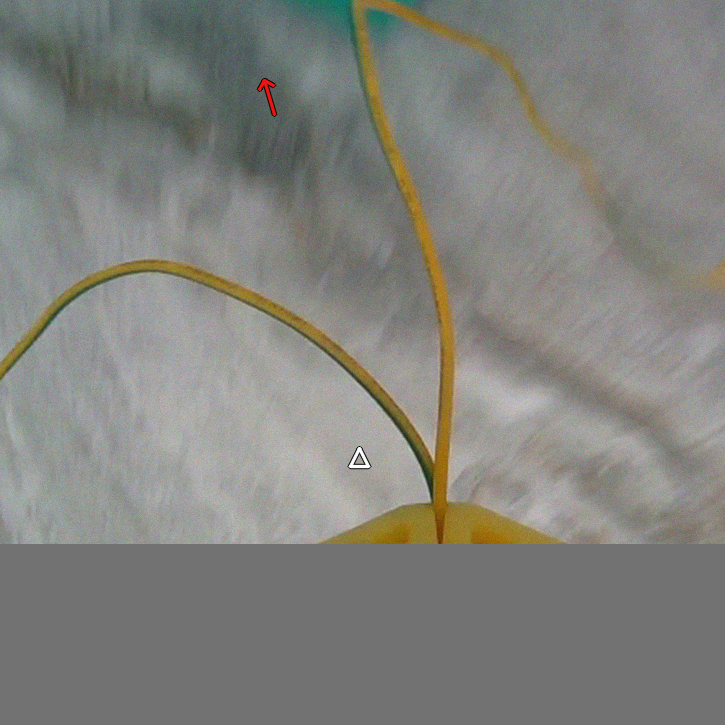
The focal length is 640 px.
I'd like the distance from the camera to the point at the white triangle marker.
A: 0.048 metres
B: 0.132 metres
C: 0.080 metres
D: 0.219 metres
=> D: 0.219 metres
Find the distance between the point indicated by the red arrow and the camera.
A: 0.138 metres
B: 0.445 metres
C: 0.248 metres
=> C: 0.248 metres
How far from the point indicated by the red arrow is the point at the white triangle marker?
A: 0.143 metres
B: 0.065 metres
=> A: 0.143 metres
